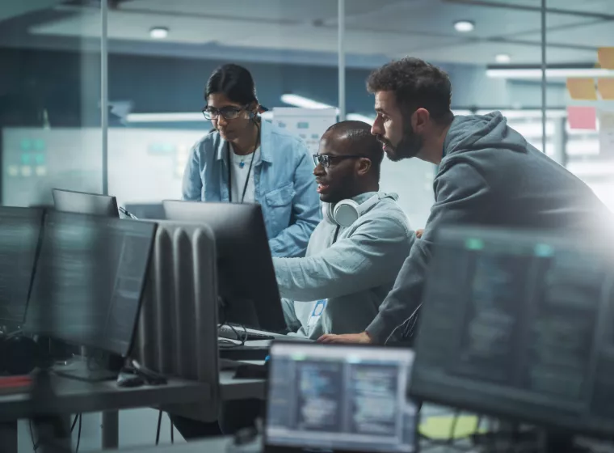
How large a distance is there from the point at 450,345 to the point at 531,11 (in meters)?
4.11

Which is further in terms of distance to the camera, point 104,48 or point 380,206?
point 104,48

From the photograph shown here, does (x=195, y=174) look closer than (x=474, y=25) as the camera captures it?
Yes

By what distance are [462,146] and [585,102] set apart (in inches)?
119

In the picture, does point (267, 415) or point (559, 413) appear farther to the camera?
point (267, 415)

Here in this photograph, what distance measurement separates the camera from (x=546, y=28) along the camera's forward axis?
5039 millimetres

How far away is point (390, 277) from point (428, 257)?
41 centimetres

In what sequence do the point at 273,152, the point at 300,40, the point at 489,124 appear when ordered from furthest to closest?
1. the point at 300,40
2. the point at 273,152
3. the point at 489,124

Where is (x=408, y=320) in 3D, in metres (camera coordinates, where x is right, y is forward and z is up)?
(0.24, 2.10, -0.22)

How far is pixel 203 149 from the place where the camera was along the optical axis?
11.0 feet

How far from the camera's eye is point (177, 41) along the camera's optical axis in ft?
15.9

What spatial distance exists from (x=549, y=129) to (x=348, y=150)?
276cm

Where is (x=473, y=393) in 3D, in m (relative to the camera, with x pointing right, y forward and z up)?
(0.24, 1.29, -0.24)

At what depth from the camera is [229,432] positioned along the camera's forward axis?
7.91 ft

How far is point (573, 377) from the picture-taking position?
121 centimetres

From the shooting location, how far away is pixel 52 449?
183cm

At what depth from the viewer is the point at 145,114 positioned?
4.60 metres

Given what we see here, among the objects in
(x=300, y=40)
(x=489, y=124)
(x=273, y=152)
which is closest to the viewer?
(x=489, y=124)

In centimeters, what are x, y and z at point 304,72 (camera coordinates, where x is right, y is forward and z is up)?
(-1, 501, 87)

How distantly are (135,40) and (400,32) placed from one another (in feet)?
5.34

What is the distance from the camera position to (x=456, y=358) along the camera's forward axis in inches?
51.9

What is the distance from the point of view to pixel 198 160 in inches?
132

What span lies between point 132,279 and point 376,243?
769 mm
